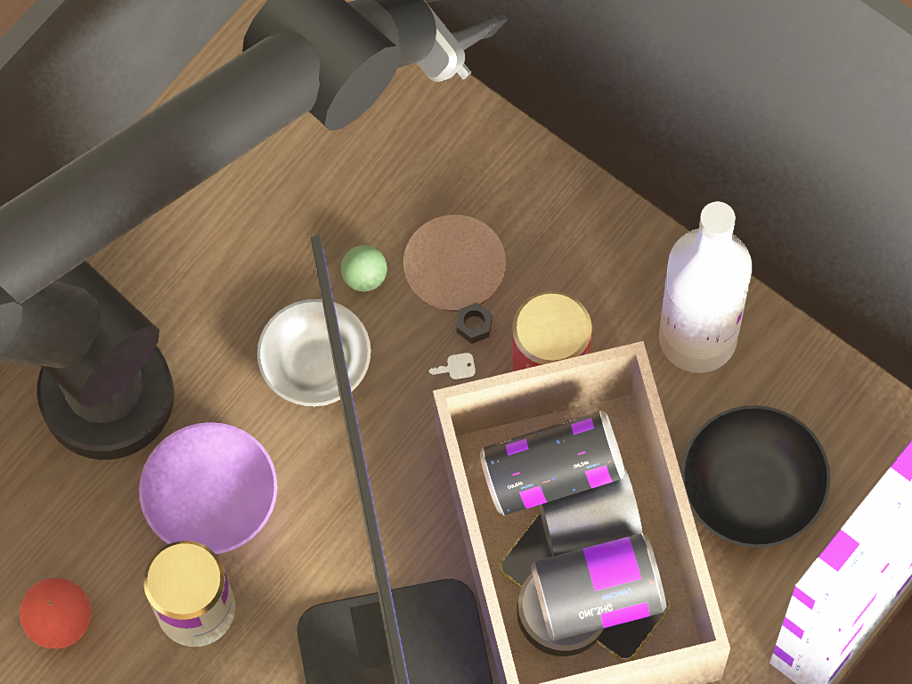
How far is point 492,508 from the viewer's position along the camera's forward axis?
108.89 inches

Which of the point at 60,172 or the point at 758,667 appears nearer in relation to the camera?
the point at 60,172

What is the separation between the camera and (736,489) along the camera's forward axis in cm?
276.6

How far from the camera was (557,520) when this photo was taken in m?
2.69

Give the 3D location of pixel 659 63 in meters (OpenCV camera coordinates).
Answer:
(0.193, -0.265, 2.774)

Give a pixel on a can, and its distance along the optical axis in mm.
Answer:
[552,462], 2658 mm

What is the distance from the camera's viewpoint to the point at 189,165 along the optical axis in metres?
2.49

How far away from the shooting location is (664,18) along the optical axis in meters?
2.68

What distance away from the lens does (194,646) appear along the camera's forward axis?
2722mm

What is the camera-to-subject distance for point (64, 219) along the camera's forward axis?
2401 mm

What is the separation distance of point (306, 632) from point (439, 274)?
380mm

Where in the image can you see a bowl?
(755, 476)

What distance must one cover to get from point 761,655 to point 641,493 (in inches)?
7.52

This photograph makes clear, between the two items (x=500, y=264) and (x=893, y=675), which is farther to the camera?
(x=893, y=675)

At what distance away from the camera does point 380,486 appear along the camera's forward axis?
277.9cm

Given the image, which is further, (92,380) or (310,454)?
(310,454)

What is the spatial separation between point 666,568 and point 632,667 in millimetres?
174

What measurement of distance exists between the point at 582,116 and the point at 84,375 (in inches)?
27.07

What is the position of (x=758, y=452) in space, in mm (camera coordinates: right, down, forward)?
(288, 106, 2778)
